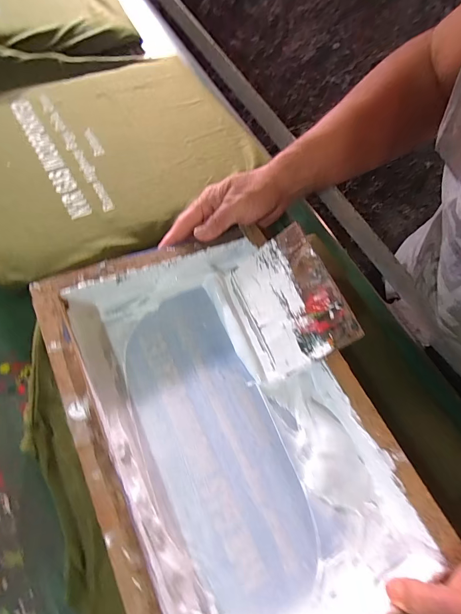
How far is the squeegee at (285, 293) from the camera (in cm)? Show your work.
Edge pixels: (260, 246), (319, 360)
Actual span: about 14.2 cm
Apparent span = sqrt((319 - 260)^2 + (360 - 246)^2) = 128 px
Focal length: about 320 px
Distance = focal length * actual span / apparent span = 320 * 14.2 / 128 = 35.5 cm
